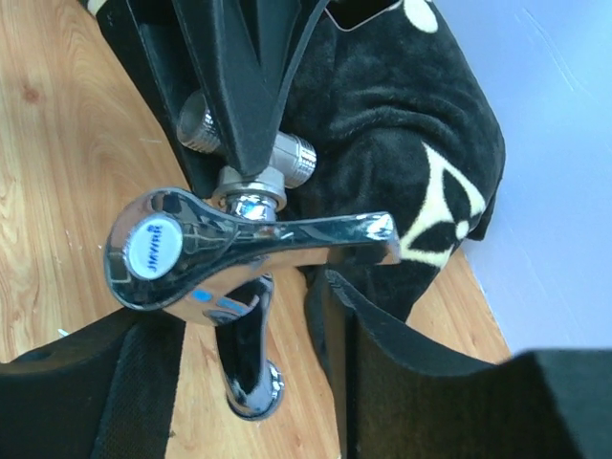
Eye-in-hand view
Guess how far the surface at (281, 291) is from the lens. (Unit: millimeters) The estimated depth of the surface at (281, 291) from the camera is 413 mm.
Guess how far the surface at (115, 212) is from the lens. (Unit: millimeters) The estimated depth of the surface at (115, 212) from the camera is 331 mm.
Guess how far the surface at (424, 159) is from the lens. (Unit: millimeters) The estimated depth of the surface at (424, 159) from the camera is 359 mm.
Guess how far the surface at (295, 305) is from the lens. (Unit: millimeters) The estimated depth of the surface at (295, 305) from the camera is 417 mm.
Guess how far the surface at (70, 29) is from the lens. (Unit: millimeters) The estimated depth of the surface at (70, 29) from the camera is 373 mm.
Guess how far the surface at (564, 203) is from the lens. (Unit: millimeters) The estimated depth of the surface at (564, 203) from the camera is 588 mm.
